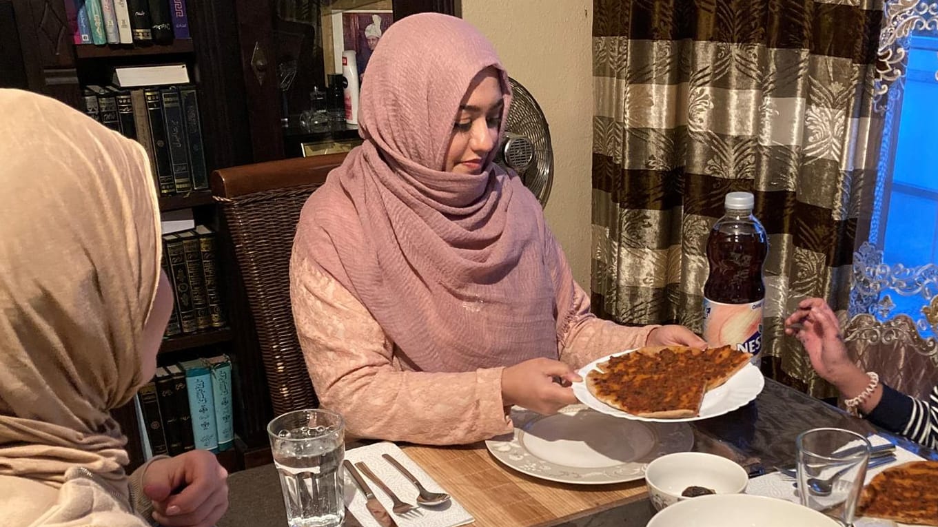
How long do you think the patterned white plate @ (585, 446) is?
=> 0.26m.
I'd like the distance from the camera to the patterned white plate @ (585, 446).
=> 1.79m.
What is the true 3D distance from the white paper napkin @ (789, 487) to the patterned white plate @ (585, 446)?
=> 0.28m.
